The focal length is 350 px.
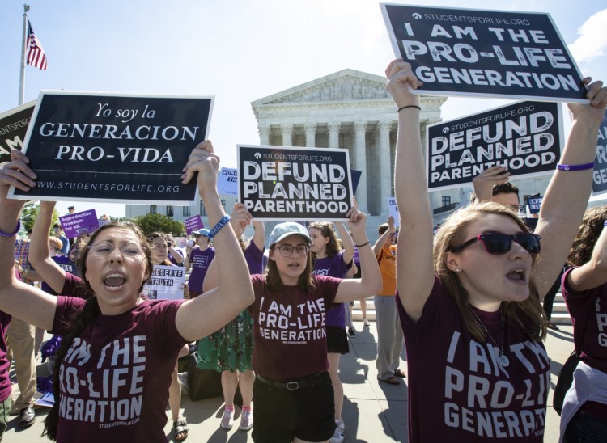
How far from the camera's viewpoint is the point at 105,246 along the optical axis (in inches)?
70.3

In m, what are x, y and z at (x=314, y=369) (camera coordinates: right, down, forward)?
(0.08, 1.10, 2.57)

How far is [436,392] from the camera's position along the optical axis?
4.92 feet

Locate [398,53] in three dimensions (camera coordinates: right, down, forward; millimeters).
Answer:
(598, -1056, 2176)

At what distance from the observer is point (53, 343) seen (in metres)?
4.58

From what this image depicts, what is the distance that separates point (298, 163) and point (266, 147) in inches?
14.3

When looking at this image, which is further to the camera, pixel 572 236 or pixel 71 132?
pixel 71 132

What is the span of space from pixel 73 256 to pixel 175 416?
205 centimetres

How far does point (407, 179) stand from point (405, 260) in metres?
0.36

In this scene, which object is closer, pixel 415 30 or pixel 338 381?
pixel 415 30

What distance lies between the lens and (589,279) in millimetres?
2025

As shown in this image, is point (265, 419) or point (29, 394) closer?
point (265, 419)

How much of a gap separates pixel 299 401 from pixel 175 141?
1998 mm

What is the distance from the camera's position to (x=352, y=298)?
2.78 meters

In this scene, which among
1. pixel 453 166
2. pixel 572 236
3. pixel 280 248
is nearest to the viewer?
pixel 572 236

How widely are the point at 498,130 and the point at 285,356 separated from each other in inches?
113

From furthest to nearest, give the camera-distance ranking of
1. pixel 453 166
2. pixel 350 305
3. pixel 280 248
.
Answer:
pixel 350 305 > pixel 453 166 > pixel 280 248

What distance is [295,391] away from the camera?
96.7 inches

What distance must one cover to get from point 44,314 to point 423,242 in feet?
6.49

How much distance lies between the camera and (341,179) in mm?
3555

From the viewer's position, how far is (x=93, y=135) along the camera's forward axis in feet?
7.66

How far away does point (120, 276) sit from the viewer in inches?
68.5

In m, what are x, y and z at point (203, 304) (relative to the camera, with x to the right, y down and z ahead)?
(-0.48, 0.40, 1.65)
